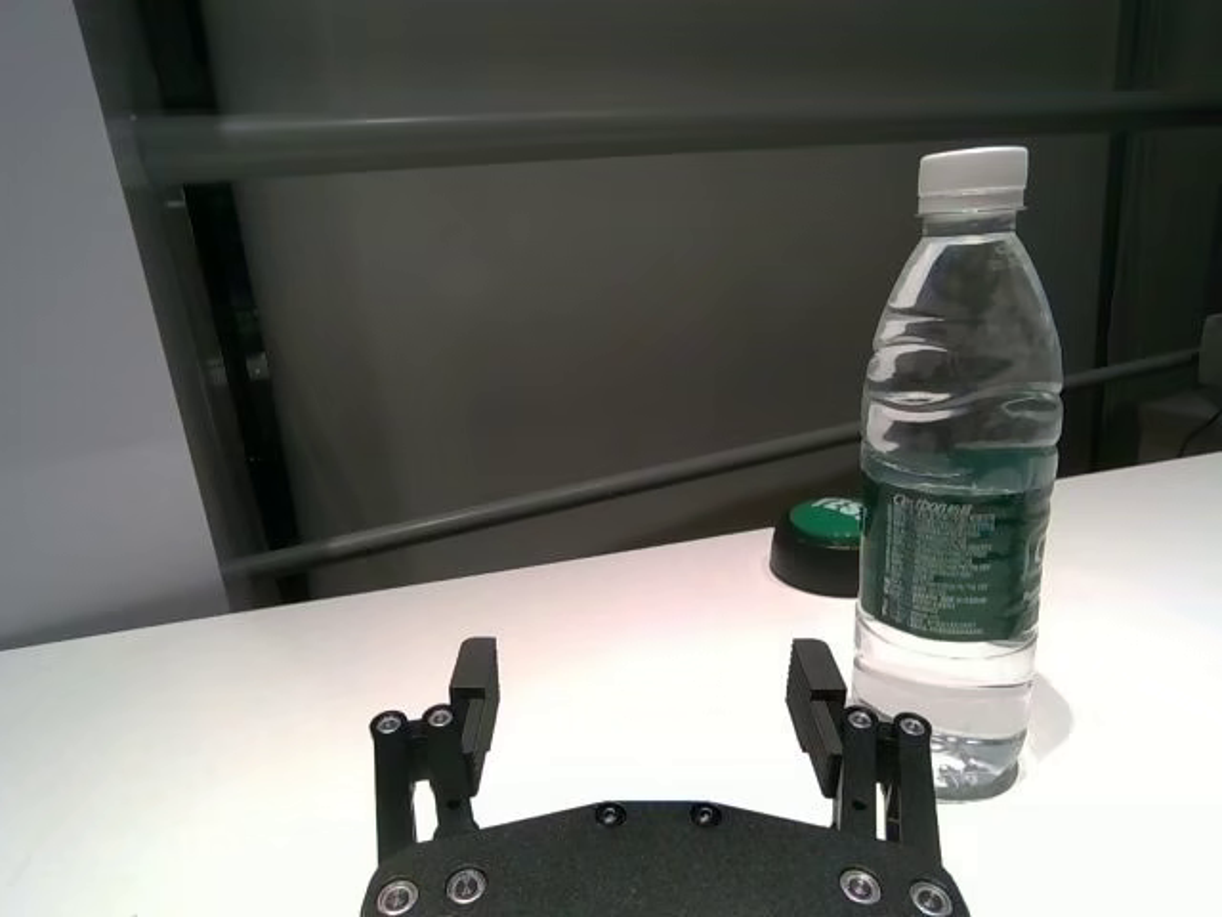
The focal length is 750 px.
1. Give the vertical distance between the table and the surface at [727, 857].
roughly 12.9 cm
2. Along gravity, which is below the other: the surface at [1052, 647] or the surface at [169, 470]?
the surface at [1052, 647]
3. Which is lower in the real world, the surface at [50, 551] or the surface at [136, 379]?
the surface at [50, 551]
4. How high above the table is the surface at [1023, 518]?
roughly 11.1 cm
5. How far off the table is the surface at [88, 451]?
roughly 11.1 cm
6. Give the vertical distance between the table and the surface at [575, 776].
roughly 0.0 cm
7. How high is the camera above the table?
roughly 20.9 cm
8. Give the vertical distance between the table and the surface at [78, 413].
roughly 13.4 cm
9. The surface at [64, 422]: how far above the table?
roughly 13.0 cm
